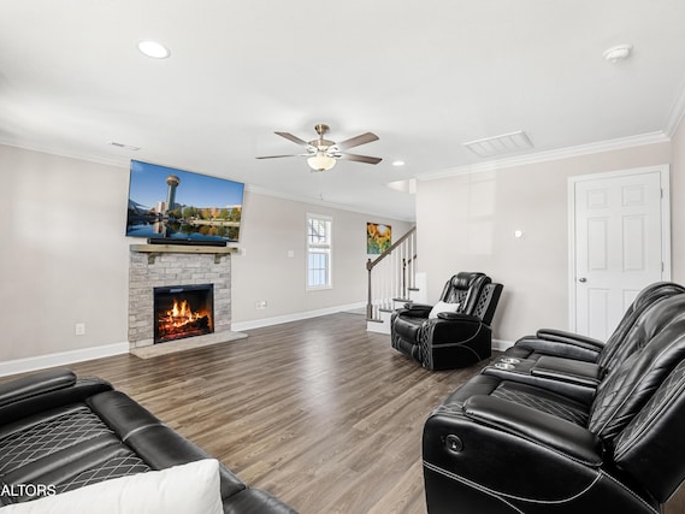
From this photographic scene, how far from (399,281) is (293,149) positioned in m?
3.51

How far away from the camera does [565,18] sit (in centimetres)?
201

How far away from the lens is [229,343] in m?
5.02

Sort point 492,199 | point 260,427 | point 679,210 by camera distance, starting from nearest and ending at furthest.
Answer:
1. point 260,427
2. point 679,210
3. point 492,199

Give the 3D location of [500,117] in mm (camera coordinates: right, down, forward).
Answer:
(1471, -1305, 3348)

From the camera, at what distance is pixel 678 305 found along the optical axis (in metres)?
1.52

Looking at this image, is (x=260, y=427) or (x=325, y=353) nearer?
(x=260, y=427)

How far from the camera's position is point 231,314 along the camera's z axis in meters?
5.79

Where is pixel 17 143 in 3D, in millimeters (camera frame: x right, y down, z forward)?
(-3579, -1243, 3773)

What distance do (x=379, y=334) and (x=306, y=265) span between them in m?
2.27

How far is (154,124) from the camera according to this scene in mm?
3411

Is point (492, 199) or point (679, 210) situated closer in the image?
point (679, 210)

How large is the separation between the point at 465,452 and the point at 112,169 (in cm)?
500

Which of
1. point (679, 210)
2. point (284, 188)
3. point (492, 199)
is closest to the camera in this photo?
point (679, 210)

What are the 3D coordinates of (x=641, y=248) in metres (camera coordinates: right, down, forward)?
(3.20, -0.09, 3.89)

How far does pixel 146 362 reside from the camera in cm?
409

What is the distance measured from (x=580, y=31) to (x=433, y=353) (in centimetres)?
289

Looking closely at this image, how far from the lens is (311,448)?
2.26 metres

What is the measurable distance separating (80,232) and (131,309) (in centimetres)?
115

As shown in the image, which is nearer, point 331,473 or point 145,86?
point 331,473

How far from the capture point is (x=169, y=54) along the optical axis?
2272 mm

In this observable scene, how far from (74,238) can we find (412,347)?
421cm

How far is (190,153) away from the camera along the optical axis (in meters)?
4.33
